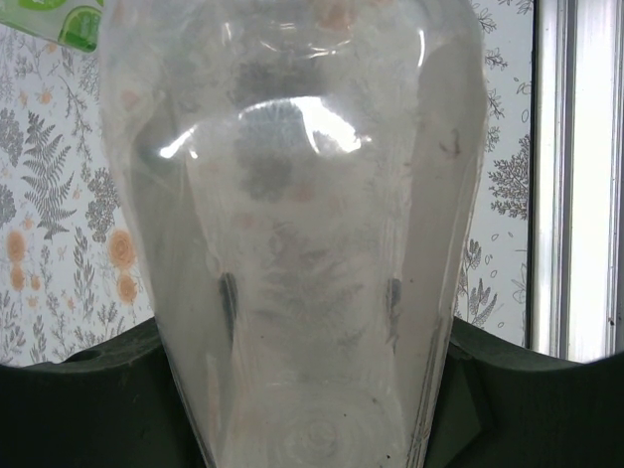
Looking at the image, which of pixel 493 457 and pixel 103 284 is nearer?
pixel 493 457

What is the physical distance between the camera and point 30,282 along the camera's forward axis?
1.581ft

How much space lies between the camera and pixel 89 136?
423 millimetres

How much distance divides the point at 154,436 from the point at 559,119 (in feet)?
0.90

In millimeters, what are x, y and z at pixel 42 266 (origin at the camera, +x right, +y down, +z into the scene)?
(-331, 40, 470)

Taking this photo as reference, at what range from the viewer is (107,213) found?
41.7 cm

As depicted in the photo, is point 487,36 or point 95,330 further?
point 95,330

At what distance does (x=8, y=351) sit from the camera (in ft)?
1.67

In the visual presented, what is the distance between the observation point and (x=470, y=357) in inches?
2.88

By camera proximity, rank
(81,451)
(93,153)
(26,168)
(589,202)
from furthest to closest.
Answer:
1. (26,168)
2. (93,153)
3. (589,202)
4. (81,451)

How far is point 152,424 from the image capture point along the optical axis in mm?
74

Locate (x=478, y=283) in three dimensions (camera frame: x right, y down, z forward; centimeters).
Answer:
(11.5, 3.4, 26.8)

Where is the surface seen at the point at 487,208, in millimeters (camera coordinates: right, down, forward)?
(119, -17, 264)

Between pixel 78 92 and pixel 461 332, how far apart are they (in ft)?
1.58

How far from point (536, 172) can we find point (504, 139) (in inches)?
1.16

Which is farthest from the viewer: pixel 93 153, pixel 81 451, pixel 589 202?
pixel 93 153

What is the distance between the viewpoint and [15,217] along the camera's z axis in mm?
488

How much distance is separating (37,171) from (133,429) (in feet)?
1.68

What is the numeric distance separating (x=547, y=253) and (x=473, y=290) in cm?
5.2

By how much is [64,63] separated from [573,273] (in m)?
0.53

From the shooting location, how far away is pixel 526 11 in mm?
249

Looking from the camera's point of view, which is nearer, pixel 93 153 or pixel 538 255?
pixel 538 255

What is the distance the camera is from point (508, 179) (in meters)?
0.26
